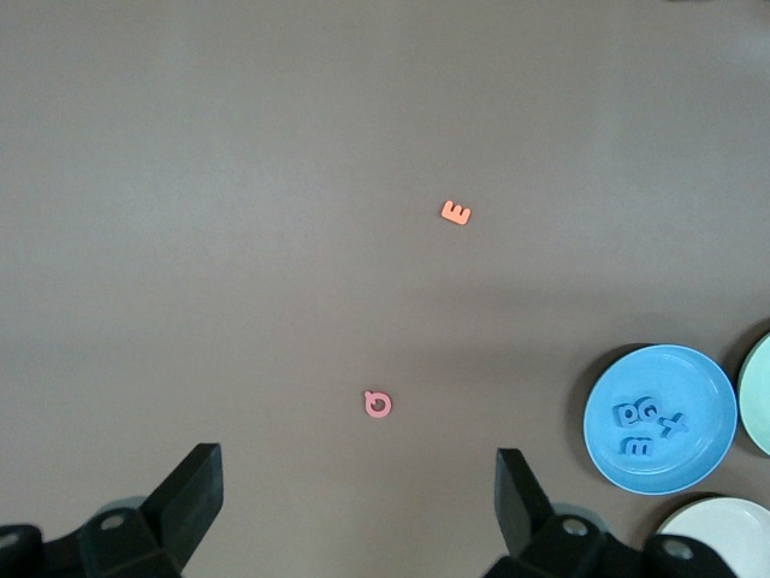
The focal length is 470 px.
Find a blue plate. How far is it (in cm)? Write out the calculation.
Position in the image: (704, 397)
Endpoints: (584, 420), (738, 420)
Span in the image = 738 - 584 = 154 px
Actual span ~ 19.7 cm
Depth = focal length * actual span / span in the image = 470 * 19.7 / 154 = 60.1 cm
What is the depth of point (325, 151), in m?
0.56
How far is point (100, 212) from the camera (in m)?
0.56
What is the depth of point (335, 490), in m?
0.61
